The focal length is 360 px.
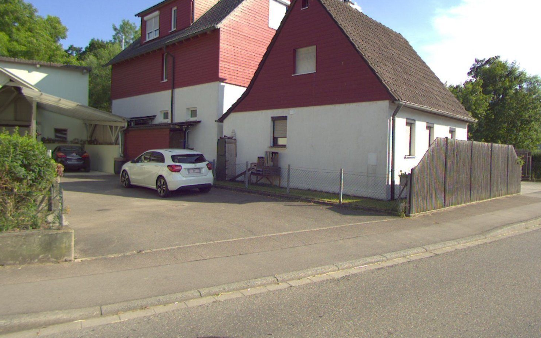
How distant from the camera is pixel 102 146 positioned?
20308 mm

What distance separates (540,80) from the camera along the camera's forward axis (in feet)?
120

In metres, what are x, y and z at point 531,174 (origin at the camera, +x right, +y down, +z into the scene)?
(18.28, 0.36, 25.96)

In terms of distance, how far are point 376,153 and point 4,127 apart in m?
20.6

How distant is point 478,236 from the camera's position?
7607 millimetres

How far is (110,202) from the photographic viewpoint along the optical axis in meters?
11.0

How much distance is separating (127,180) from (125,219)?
452 cm

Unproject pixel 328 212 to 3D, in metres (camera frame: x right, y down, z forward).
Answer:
(1.51, 1.09, 9.57)

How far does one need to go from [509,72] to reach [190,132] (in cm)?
3653

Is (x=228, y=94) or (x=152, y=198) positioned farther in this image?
(x=228, y=94)

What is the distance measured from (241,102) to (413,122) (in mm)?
6361

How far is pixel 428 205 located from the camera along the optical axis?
9343 millimetres

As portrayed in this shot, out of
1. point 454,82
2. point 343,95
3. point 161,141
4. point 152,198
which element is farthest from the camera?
point 454,82

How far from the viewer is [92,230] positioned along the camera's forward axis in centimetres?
739

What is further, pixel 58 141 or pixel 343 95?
pixel 58 141

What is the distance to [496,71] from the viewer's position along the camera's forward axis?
38.4 metres

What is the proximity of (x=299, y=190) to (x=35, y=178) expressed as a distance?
345 inches

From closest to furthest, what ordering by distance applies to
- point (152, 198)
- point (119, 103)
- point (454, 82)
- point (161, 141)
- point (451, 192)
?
1. point (451, 192)
2. point (152, 198)
3. point (161, 141)
4. point (119, 103)
5. point (454, 82)

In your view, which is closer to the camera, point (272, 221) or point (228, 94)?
point (272, 221)

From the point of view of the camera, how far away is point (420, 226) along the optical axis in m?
8.19

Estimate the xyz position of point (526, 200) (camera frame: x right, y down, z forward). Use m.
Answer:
(8.72, 1.04, 12.69)

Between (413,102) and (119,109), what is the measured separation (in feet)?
56.8

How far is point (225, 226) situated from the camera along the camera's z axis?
7.95 meters
